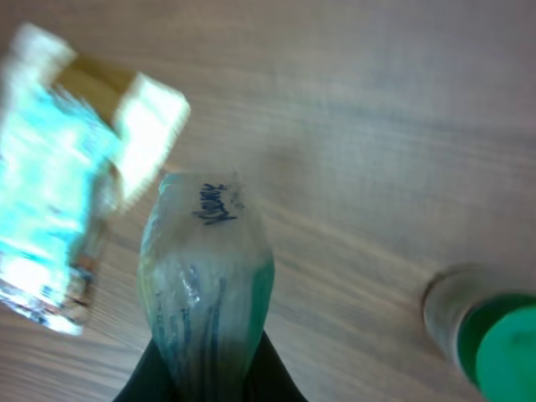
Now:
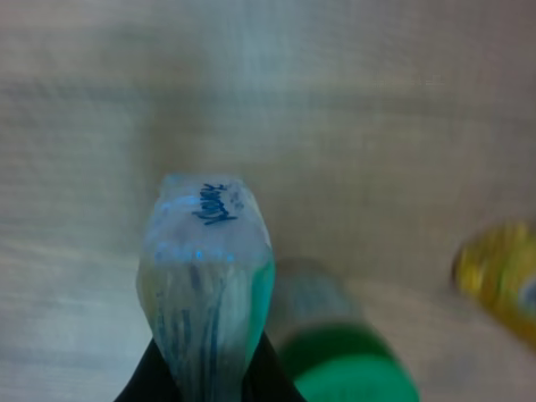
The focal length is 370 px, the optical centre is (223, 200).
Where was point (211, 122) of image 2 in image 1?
[431, 140]
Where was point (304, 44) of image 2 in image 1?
[516, 94]
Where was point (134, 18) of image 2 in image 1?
[391, 64]
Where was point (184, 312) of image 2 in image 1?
moved
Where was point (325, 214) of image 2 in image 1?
[513, 229]
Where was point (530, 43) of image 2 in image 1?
out of view
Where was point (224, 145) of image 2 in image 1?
[437, 159]
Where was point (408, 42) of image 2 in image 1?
out of view
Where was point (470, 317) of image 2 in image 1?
out of view
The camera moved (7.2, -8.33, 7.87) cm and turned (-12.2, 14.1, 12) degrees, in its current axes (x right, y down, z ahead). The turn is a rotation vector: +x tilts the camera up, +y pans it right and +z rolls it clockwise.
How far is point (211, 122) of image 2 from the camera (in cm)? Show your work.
In image 1: (431, 140)
Lens distortion: small
Without the rotation = (431, 140) rotated by (12.2, -14.1, -12) degrees = (310, 33)
Disparity in x = 310 - 211 = 99 px
Pixels from centre = 310 - 223 = 87 px
Depth = (focal length * move right - pixels from centre * move ahead) / disparity = (370 * 7.2 - 87 * 7.87) / 99 = (2664 - 684.69) / 99 = 1979.31 / 99 = 20.0 cm
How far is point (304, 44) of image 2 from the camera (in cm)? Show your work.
In image 1: (516, 94)
Lens distortion: small
Without the rotation = (516, 94) rotated by (12.2, -14.1, -12) degrees = (377, -24)
Disparity in x = 377 - 304 = 73 px
Pixels from centre = 377 - 223 = 154 px
Depth = (focal length * move right - pixels from centre * move ahead) / disparity = (370 * 7.2 - 154 * 7.87) / 73 = (2664 - 1211.98) / 73 = 1452.02 / 73 = 19.9 cm
